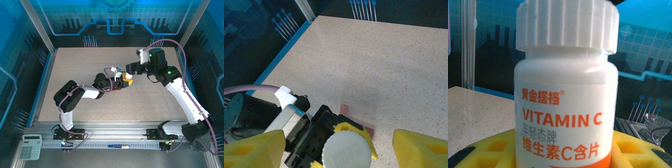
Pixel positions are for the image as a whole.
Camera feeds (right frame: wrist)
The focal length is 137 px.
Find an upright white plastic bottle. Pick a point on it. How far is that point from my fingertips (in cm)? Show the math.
Where the fingertips would meet: at (561, 133), depth ≈ 9.3 cm
Upright white plastic bottle: at (567, 91), depth ≈ 4.4 cm
Ahead = object depth − fingertip depth = 4.4 − 9.3 = -4.9 cm
Right of the fingertips ≈ 0.1 cm
Down from the fingertips ≈ -3.2 cm
Distance = √(ahead² + right² + down²) = √((-4.9)² + 0.1² + (-3.2)²) = 5.9 cm
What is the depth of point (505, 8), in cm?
56.5
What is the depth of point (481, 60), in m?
0.64
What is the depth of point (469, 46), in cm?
60.3
